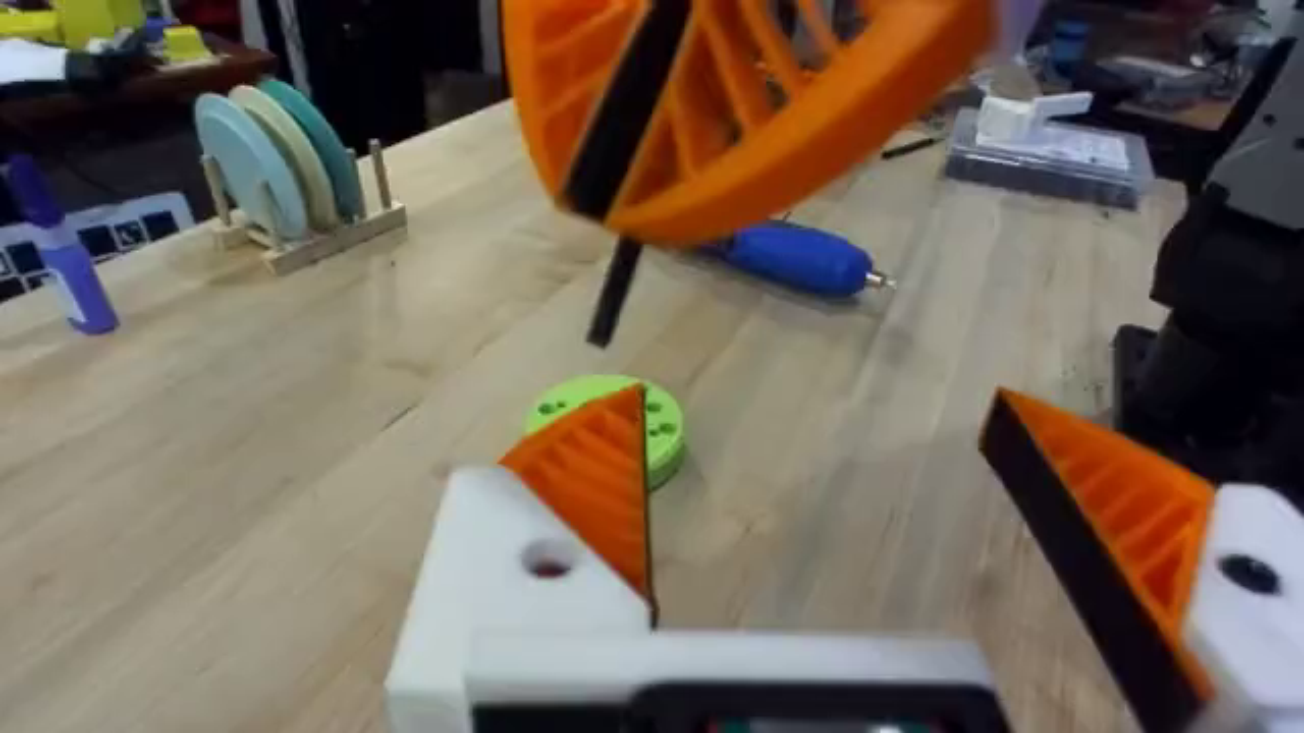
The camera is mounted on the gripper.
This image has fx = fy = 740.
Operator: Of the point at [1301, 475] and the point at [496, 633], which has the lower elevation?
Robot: The point at [1301, 475].
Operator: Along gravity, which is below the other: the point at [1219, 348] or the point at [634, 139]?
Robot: The point at [1219, 348].
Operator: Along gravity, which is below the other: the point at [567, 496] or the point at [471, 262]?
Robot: The point at [471, 262].
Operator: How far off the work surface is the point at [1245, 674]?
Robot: 199 millimetres.
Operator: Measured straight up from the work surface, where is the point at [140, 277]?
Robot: 0 millimetres.
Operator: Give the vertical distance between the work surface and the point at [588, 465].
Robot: 200 millimetres.
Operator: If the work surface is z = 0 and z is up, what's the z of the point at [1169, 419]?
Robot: 24 millimetres.
